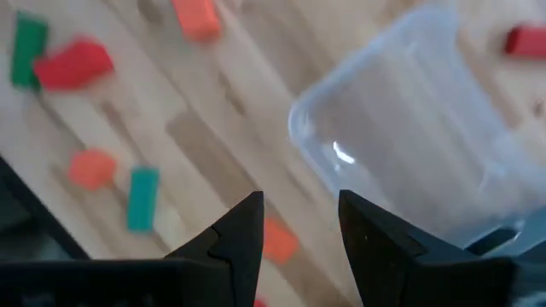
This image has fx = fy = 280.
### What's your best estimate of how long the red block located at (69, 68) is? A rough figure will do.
3 inches

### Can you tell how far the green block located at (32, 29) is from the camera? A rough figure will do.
11 inches

